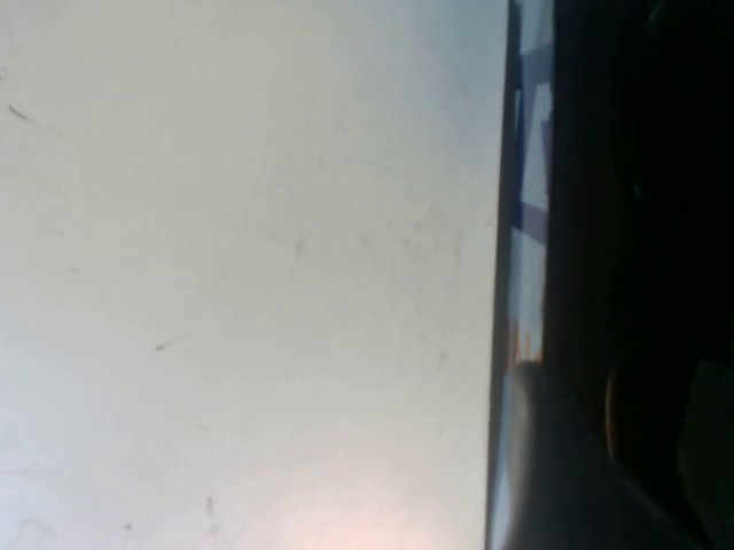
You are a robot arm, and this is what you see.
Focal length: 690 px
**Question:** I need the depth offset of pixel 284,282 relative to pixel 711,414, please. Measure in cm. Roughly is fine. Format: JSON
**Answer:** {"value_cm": 7}

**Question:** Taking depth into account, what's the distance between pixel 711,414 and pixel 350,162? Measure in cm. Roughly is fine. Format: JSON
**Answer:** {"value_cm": 10}

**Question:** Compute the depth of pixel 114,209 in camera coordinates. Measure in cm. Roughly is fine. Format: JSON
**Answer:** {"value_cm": 18}

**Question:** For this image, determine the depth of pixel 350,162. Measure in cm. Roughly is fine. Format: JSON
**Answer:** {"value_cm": 18}

